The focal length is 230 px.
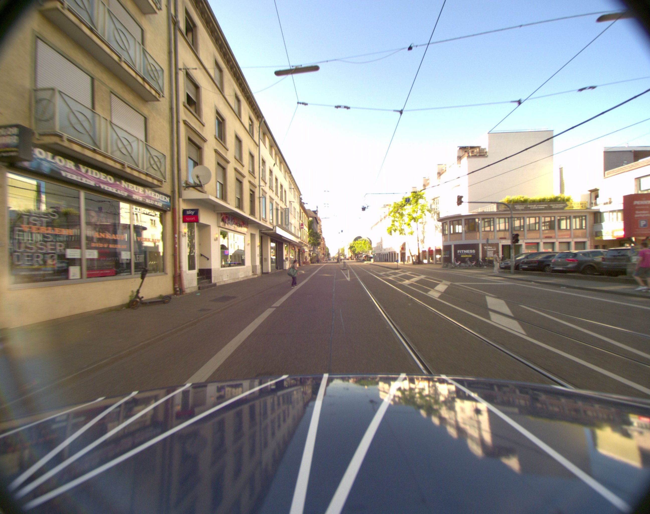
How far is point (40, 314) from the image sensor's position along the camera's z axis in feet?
15.7

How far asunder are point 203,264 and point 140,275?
366 centimetres

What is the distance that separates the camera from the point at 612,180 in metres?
26.6

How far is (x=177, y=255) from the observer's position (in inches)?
353

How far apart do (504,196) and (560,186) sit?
801 centimetres

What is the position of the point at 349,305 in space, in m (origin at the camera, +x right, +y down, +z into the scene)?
(0.84, 1.66, 8.33)

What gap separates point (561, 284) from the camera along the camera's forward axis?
12.9 meters

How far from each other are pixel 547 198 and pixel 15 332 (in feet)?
134

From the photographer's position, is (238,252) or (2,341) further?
(238,252)

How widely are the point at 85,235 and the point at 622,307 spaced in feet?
55.0

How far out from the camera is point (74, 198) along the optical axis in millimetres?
5536

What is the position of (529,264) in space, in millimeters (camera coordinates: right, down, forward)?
(15190, 383, 17030)

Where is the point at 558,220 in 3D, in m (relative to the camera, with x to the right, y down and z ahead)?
(27.51, -4.54, 27.03)

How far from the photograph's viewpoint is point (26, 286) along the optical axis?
4806 millimetres

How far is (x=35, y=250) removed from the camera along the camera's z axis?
5.06 meters

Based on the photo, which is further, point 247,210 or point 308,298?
point 247,210

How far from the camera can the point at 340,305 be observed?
838 cm

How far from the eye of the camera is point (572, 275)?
544 inches

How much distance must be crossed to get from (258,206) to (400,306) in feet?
48.9

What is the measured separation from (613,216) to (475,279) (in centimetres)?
2356

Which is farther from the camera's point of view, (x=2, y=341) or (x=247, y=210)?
(x=247, y=210)

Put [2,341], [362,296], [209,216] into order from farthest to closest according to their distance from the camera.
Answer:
[209,216] > [362,296] > [2,341]

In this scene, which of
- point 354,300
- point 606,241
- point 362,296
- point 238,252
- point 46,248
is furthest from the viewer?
point 606,241
